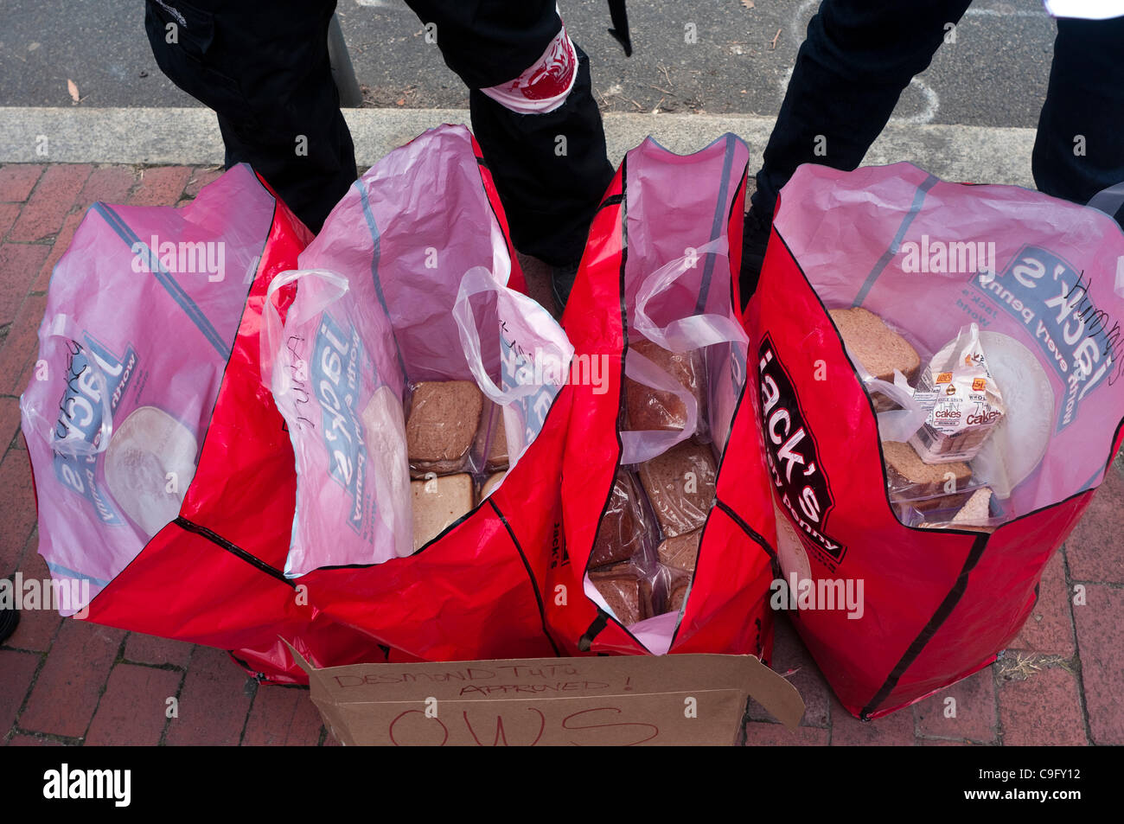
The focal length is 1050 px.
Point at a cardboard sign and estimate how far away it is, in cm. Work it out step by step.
Position in the image: (550, 700)
Edge pixels: (316, 705), (801, 700)
Span in the image = √((801 - 316)² + (705 - 700)²) = 485 px
True span ≈ 43.0 cm
Depth = focal length × true span / span in the image = 1050 × 43.0 / 485 = 93.1 cm
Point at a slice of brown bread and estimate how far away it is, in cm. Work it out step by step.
Position in the image: (680, 487)
Edge pixels: (673, 536), (685, 441)
Span in the image = √((685 - 673)² + (536 - 441)²) = 96 px
True span ≈ 10.2 cm
Depth = focal length × true span / span in the image = 1050 × 10.2 / 96 = 111.6 cm
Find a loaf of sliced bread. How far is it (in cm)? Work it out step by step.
Position in the image: (876, 348)
Edge pixels: (844, 309), (910, 382)
Span in the image = √((910 - 844)² + (382 - 309)²) = 98 px
True span ≈ 10.3 cm
Depth = focal length × true span / span in the image = 1050 × 10.3 / 98 = 110.4 cm
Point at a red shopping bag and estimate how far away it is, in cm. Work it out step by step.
Position in the image: (362, 369)
Edge pixels: (407, 144), (434, 656)
Span in the image = √((434 - 407)² + (656 - 144)²) = 513 px
True span ≈ 49.3 cm
Depth = focal length × true span / span in the image = 1050 × 49.3 / 513 = 100.9 cm
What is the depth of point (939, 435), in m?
1.050
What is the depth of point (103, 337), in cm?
97.9
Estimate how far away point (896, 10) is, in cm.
109.7
